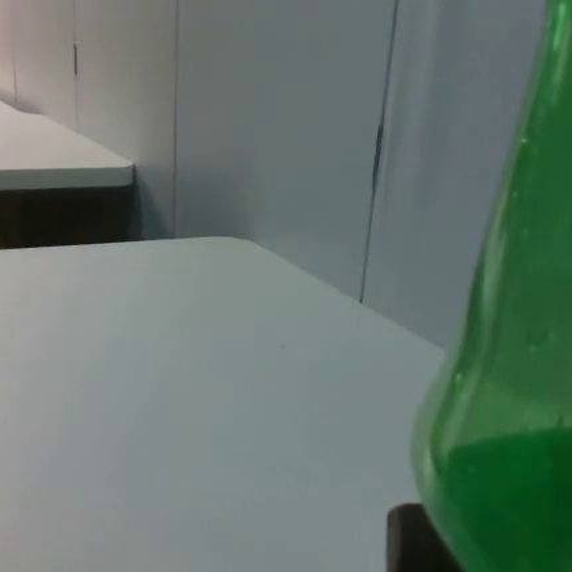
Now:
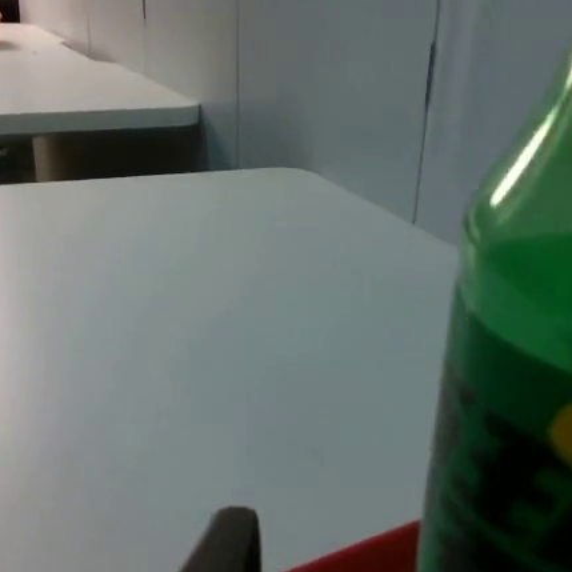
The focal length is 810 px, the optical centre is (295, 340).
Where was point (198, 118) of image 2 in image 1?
[131, 178]
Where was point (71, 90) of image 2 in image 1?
out of view
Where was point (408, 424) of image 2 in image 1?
[376, 545]
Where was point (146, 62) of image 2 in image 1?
[76, 117]
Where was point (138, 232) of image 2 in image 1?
[73, 311]
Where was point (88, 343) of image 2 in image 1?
[22, 449]
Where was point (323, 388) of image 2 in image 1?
[282, 501]
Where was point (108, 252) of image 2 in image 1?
[41, 335]
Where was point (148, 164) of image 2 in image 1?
[78, 222]
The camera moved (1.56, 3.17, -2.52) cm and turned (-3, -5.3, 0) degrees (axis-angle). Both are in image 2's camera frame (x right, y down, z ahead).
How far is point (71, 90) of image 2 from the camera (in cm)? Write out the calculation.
Match in image 1: out of view, so can't triangulate
Depth by eye: about 123.1 cm
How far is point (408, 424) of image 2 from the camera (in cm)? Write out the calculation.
Match in image 1: (376, 545)
Lens distortion: small
Corrected for the turn = (376, 545) rotated by (3, 5.3, 0) degrees = (451, 503)
Shift in y = 503 - 424 = 79 px
Pixels from centre = 503 - 340 = 163 px
Depth = (focal length * move down - pixels from centre * move ahead) / shift = (810 * 3.17 - 163 * (-2.52)) / 79 = (2567.7 - (-410.76)) / 79 = 2978.46 / 79 = 37.7 cm
